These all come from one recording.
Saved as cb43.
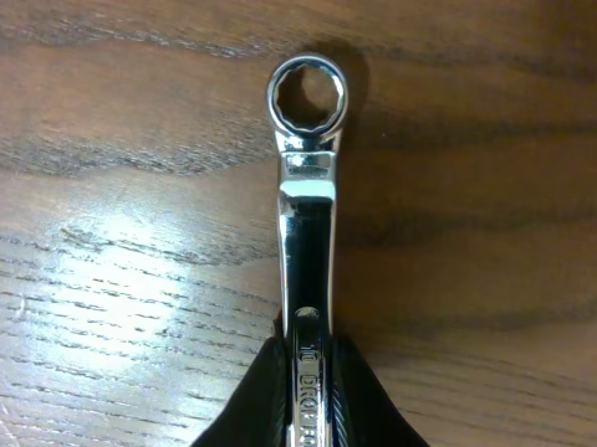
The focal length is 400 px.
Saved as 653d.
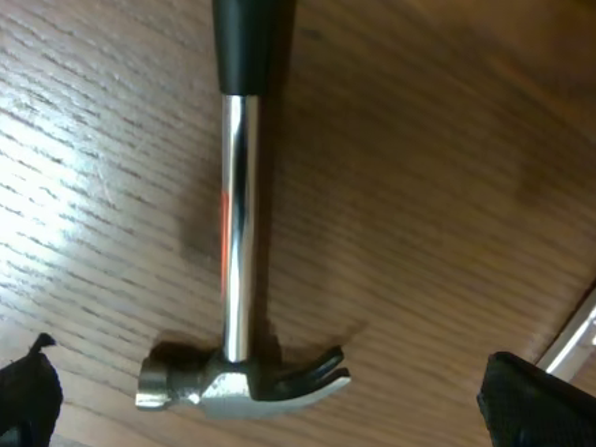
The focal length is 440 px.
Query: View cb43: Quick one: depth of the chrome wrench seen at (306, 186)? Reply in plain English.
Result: The chrome wrench seen at (306, 186) sits about 8.2 cm away.
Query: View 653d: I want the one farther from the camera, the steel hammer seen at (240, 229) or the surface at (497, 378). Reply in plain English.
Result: My answer is the steel hammer seen at (240, 229).
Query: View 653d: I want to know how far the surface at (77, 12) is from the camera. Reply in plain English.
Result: Approximately 10.4 cm.
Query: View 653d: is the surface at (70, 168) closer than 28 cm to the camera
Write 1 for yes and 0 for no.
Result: 1
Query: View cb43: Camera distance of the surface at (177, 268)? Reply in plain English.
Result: I'd say 9.3 cm.
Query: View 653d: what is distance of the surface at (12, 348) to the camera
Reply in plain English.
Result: The camera is 14.0 cm from the surface at (12, 348).
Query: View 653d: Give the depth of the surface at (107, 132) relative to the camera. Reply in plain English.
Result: Around 11.6 cm.
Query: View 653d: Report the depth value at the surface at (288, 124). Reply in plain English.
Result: Approximately 11.9 cm.
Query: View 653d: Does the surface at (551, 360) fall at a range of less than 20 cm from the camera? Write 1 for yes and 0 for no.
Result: 1
